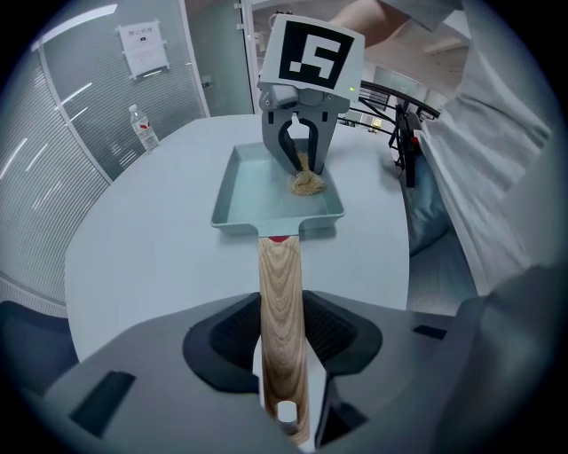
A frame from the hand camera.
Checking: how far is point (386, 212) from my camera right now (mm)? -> ~183 mm
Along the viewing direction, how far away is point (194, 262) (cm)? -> ~15.2 cm
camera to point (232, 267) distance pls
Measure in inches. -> ~5.9 in
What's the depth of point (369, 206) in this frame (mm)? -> ~191 mm
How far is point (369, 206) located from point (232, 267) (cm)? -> ~21.9 cm
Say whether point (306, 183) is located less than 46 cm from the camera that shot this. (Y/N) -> Y
